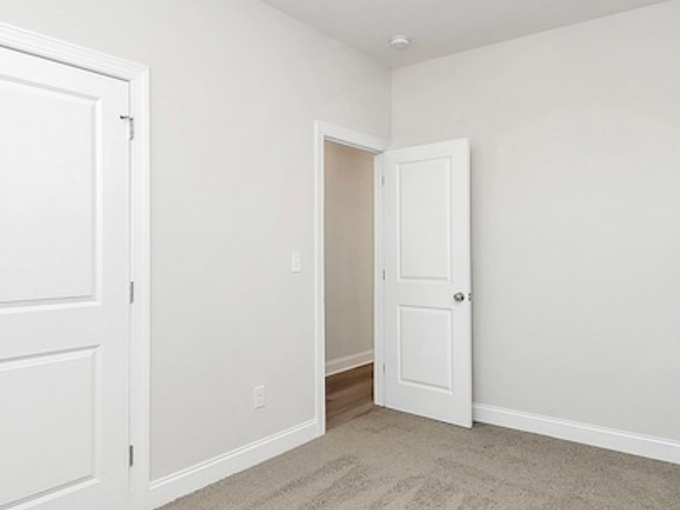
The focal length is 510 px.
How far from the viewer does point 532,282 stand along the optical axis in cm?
346

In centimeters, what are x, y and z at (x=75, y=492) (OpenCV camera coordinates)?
(-114, 103, 226)

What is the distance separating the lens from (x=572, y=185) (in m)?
3.29

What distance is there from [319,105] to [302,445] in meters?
2.25

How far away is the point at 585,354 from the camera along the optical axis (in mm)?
3230

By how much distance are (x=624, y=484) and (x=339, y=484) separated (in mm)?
1521

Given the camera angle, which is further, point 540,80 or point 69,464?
point 540,80

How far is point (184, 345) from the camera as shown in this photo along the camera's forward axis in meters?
2.66

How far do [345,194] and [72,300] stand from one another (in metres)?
3.62

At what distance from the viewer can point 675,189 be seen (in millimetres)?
2913

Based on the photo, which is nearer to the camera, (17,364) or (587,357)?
(17,364)

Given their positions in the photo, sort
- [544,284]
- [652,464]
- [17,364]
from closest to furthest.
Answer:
[17,364] → [652,464] → [544,284]

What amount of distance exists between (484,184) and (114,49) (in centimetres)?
249

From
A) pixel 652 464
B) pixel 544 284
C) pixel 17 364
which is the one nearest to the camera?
pixel 17 364

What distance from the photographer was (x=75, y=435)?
2.26 meters

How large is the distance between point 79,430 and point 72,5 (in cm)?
183

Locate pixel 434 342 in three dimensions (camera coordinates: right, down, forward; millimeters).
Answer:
(707, 651, 3738)

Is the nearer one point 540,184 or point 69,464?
point 69,464

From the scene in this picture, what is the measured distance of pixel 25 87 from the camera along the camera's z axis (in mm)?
2128

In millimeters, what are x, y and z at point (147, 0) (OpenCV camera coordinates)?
(-920, -1224, 2520)

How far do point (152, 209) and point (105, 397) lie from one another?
897 millimetres

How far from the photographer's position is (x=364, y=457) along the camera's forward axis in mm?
3054

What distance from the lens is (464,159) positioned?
3.55 m
